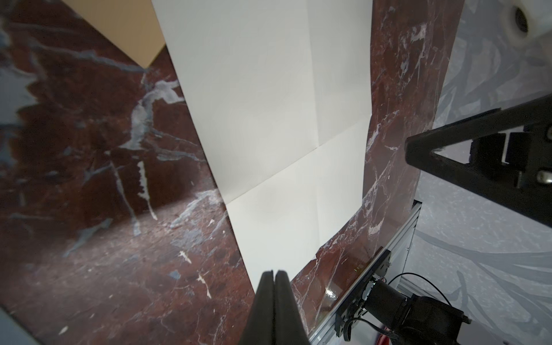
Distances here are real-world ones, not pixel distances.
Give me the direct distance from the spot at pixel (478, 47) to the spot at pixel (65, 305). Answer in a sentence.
The direct distance between the spot at pixel (478, 47) and the spot at pixel (65, 305) works out to 0.675 m.
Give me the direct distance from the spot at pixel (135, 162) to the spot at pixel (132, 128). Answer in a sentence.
The direct distance between the spot at pixel (135, 162) and the spot at pixel (132, 128) works out to 0.015 m.
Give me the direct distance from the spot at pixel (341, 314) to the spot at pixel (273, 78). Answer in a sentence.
The direct distance between the spot at pixel (341, 314) and the spot at pixel (273, 78) works out to 0.371 m.
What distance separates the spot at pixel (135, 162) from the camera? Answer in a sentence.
The spot at pixel (135, 162) appears at a camera distance of 0.094 m.
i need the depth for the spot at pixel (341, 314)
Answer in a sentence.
In this image, the depth of the spot at pixel (341, 314) is roughly 0.332 m.
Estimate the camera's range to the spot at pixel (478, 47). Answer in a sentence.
Seen from the camera, the spot at pixel (478, 47) lies at a depth of 0.399 m.
